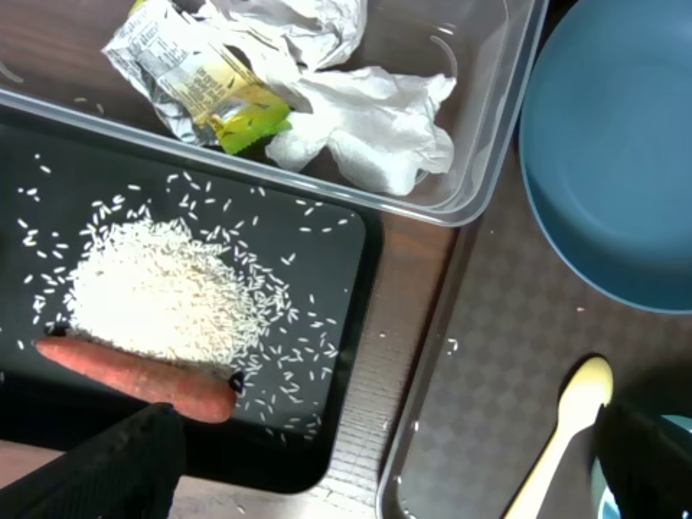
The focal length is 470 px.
**Question:** From the tips of the fingers, how far is it to the black tray at pixel (35, 405)?
A) 10 cm
B) 32 cm
C) 18 cm
D) 5 cm
**Answer:** B)

